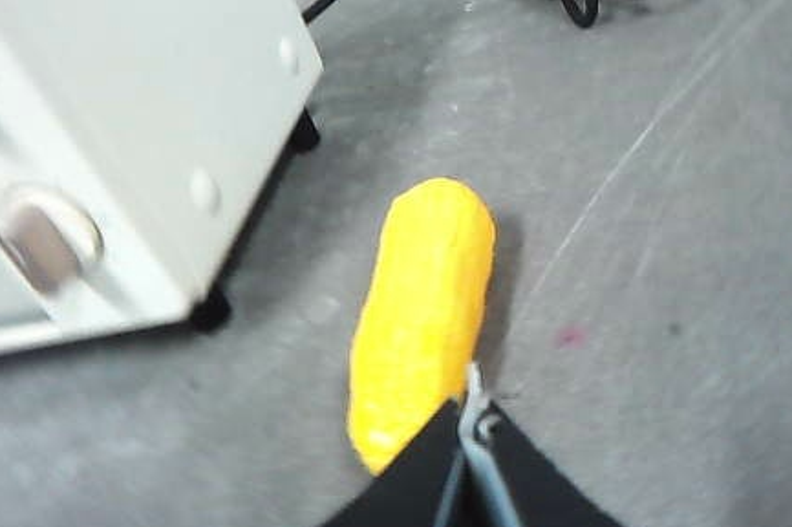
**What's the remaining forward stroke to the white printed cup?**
No white printed cup in view.

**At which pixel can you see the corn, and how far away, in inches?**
(417, 319), 10.7 inches

